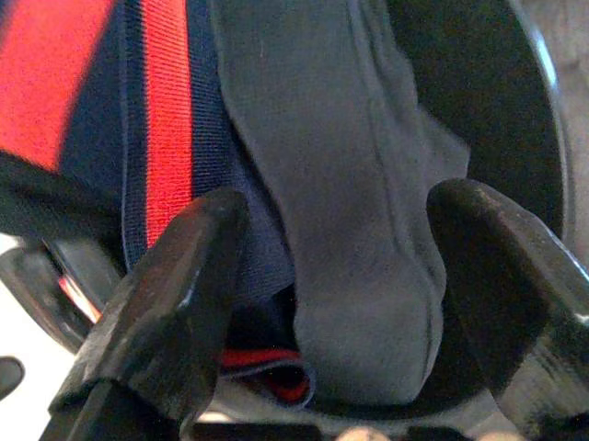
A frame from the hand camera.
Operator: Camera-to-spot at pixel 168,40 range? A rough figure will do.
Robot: 10 cm.
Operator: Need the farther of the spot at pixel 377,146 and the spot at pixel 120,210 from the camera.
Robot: The spot at pixel 377,146.
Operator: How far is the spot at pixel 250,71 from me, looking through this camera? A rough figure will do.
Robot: 12 cm.
